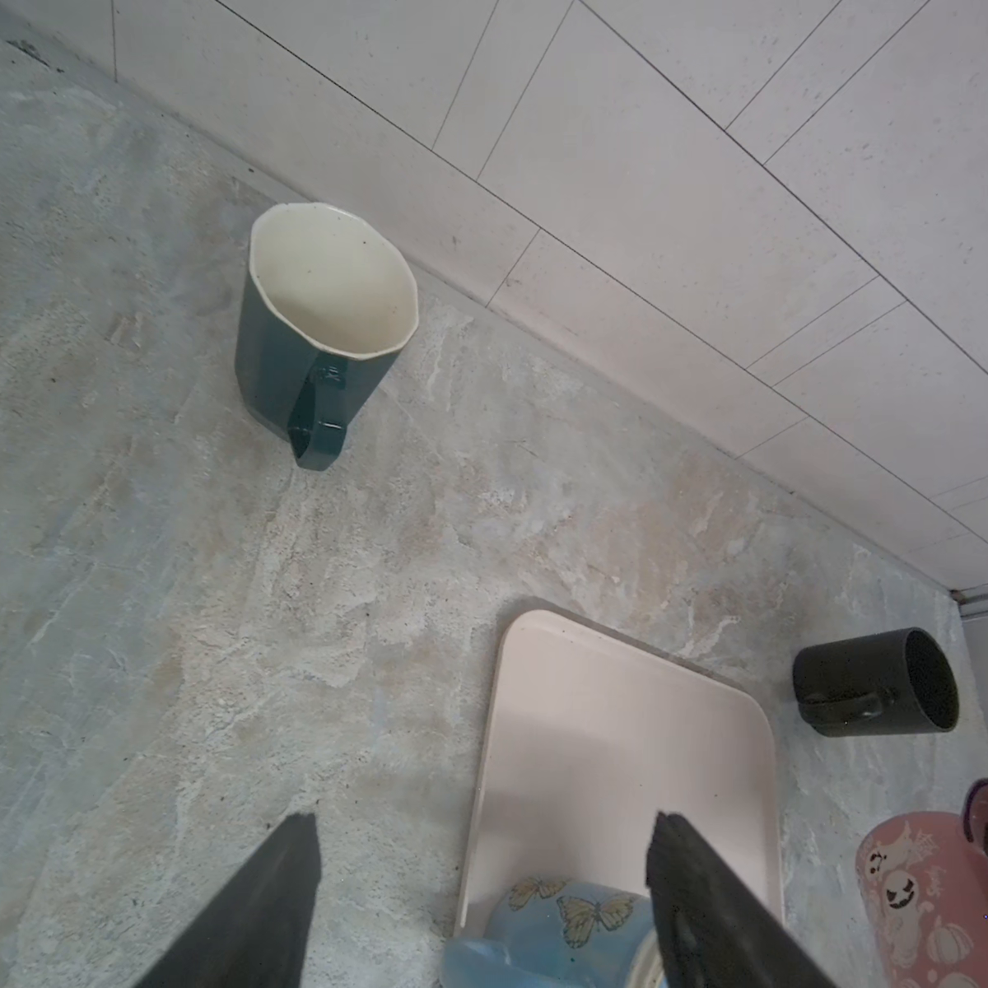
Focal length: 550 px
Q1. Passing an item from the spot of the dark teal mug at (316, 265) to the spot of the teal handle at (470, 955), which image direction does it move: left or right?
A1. Right

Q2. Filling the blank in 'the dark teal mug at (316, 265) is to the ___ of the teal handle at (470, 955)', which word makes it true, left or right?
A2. Left

